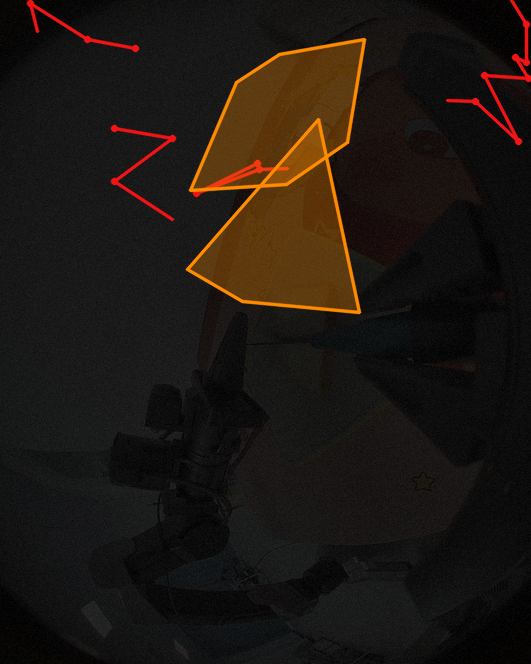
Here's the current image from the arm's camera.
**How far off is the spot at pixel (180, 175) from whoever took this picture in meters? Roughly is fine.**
0.28

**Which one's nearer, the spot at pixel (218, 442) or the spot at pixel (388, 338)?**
spot at pixel (388, 338)

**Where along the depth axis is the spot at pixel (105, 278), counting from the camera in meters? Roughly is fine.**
0.33

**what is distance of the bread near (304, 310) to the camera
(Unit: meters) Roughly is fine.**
0.18

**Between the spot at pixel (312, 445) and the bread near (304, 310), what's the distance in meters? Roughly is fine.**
0.15

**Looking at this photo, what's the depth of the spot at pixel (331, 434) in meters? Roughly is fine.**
0.16

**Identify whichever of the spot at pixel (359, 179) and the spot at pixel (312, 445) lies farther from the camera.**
spot at pixel (312, 445)

